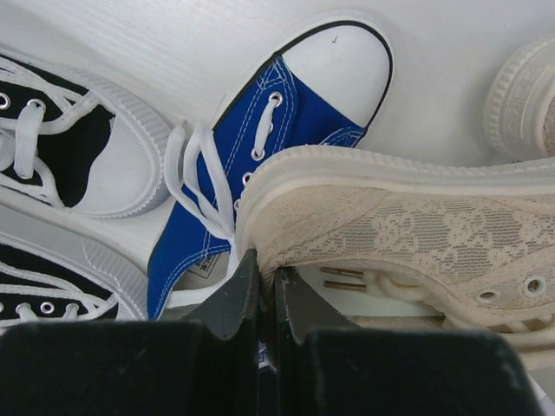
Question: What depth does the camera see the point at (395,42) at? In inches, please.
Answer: Estimated at 9.2 inches.

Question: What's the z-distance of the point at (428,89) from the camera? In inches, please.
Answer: That's 9.8 inches.

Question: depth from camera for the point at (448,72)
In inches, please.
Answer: About 9.6 inches.

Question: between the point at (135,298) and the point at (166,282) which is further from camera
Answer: the point at (135,298)

